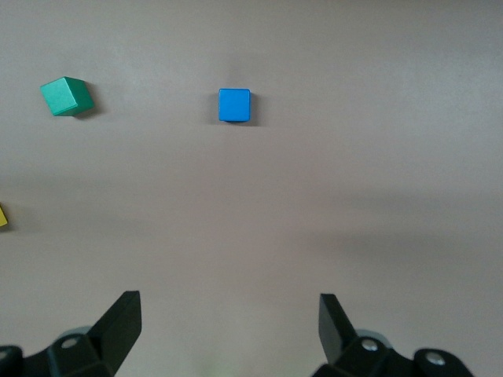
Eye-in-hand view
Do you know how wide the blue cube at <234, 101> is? 4.8 centimetres
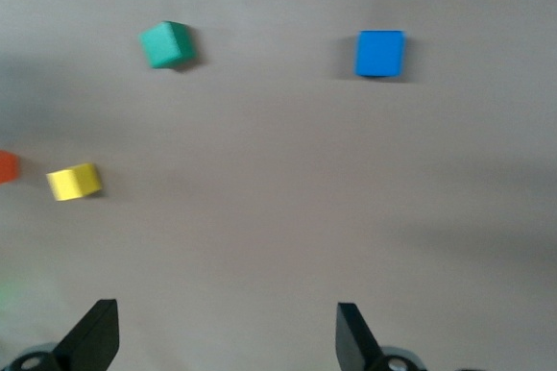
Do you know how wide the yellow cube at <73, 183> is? 5.1 centimetres
